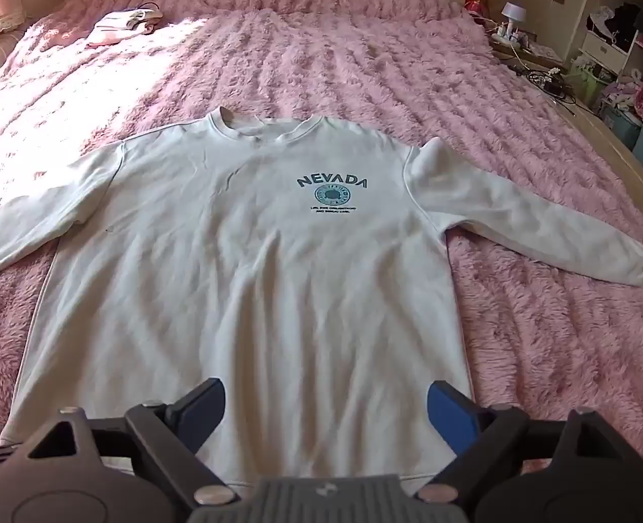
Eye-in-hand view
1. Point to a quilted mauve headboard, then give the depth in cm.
no quilted mauve headboard in view
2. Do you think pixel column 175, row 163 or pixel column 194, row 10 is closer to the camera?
pixel column 175, row 163
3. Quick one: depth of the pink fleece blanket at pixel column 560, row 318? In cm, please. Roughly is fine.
41 cm
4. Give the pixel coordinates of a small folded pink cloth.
column 125, row 23
